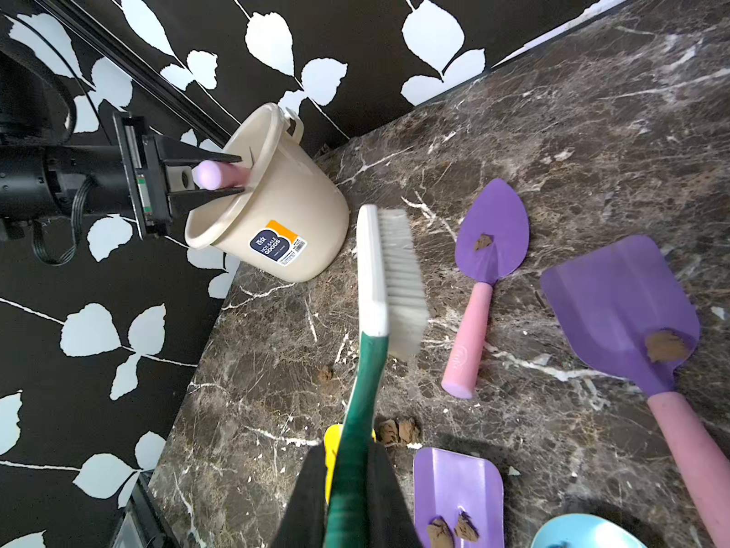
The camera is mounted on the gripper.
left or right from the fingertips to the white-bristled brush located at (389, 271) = Right
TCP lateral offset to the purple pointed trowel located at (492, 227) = 15.0 centimeters right
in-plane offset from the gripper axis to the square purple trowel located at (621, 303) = 19.8 centimeters right; 2.4 centimeters down
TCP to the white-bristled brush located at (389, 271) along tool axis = 6.4 centimeters
